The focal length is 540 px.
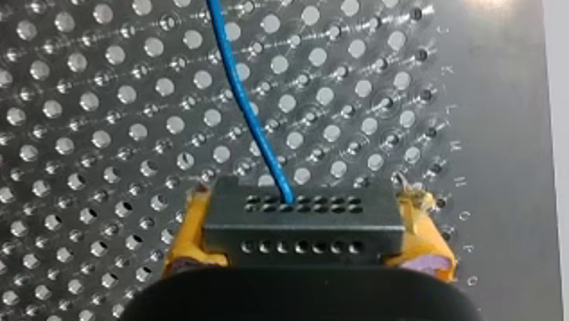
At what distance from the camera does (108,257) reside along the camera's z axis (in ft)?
1.023

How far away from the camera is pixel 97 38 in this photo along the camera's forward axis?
287 millimetres

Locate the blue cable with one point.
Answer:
(236, 85)

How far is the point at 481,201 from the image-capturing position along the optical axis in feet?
1.044

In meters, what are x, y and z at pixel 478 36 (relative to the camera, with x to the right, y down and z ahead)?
(0.105, -0.067, 0.294)

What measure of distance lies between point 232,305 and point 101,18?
0.788 feet

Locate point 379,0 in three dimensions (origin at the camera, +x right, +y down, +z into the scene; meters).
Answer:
(0.051, -0.085, 0.292)

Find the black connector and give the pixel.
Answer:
(298, 221)

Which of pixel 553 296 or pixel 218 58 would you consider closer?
pixel 218 58

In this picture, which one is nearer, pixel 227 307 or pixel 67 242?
pixel 227 307

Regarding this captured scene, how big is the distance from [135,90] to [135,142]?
2.8cm

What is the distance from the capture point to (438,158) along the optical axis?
313mm

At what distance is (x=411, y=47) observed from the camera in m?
0.297

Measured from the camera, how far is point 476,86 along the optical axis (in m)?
0.301

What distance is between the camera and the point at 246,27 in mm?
298

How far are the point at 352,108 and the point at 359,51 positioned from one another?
0.032 metres

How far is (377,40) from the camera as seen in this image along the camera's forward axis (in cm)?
29.8

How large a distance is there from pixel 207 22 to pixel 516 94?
17.4 cm
